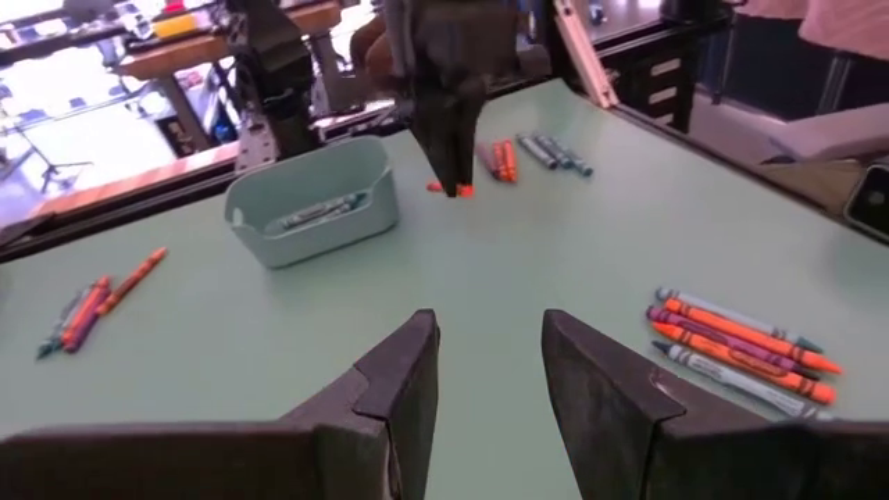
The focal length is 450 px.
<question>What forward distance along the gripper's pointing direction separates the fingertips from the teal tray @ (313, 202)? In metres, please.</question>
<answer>0.378 metres</answer>
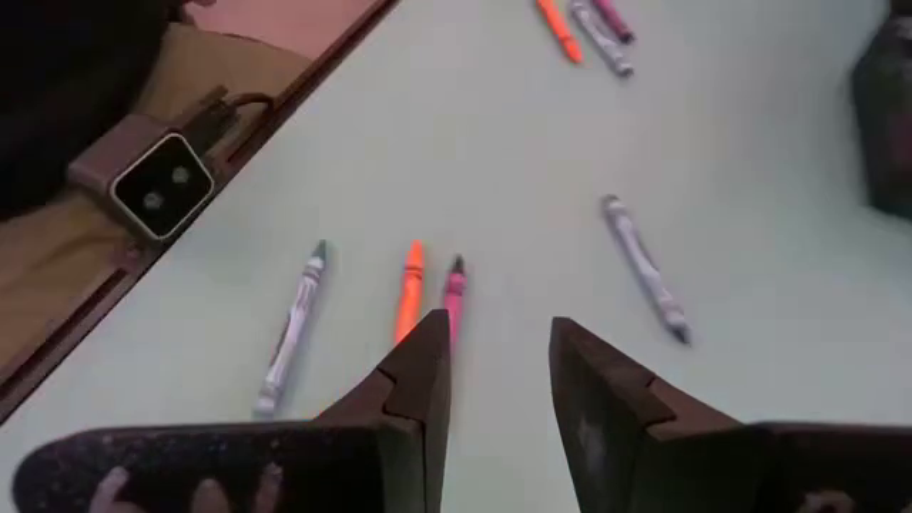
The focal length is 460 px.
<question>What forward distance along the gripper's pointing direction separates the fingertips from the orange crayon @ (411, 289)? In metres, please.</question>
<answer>0.093 metres</answer>
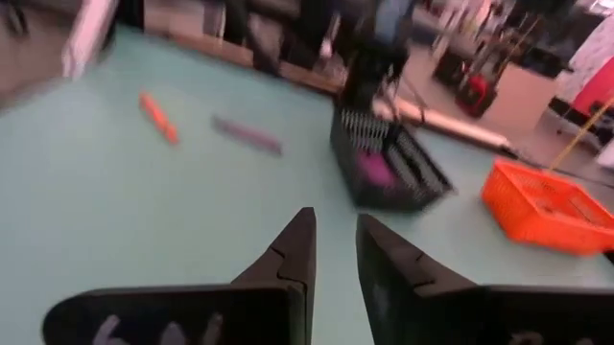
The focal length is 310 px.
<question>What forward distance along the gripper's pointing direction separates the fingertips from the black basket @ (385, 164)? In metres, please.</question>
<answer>0.312 metres</answer>
